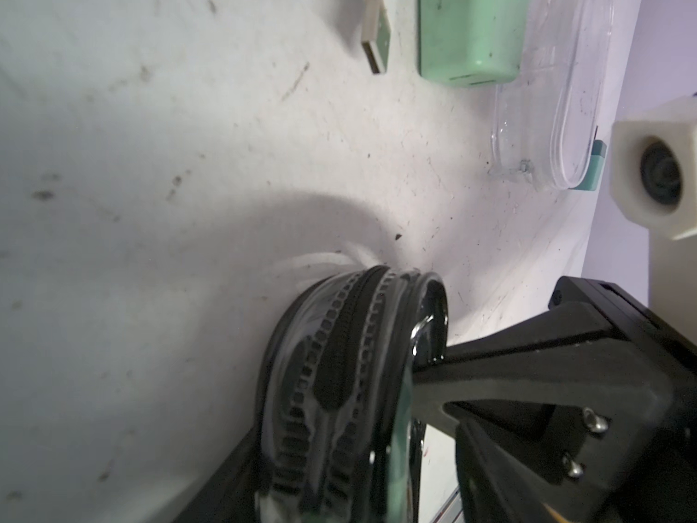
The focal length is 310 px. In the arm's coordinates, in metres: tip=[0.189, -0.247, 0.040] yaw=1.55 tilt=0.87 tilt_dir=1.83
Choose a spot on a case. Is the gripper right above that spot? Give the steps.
Case: at (346, 386)
Going straight down, the gripper lands at: (316, 399)
Error right in the picture ≈ -0.016 m, ignoring height (the point only appears right of the landing spot because of the viewpoint)
Error up in the picture ≈ 0.028 m
Picture right, in the arm's axes = (cos(yaw), sin(yaw)) = (cos(1.55), sin(1.55)) = (0.021, 1.000)
Picture up, in the arm's axes = (-sin(yaw), cos(yaw)) = (-1.000, 0.021)
Move = error right × picture right + error up × picture up = -0.016 × (0.021, 1.000) + 0.028 × (-1.000, 0.021) = (-0.028, -0.015) m
Target = tip + move = (0.189, -0.247) + (-0.028, -0.015) = (0.161, -0.262) m
Distance to move = √((-0.028)² + (-0.015)²) = 0.032 m
Lined up (within 0.02 m)? 0.032 ≥ 0.02, so no
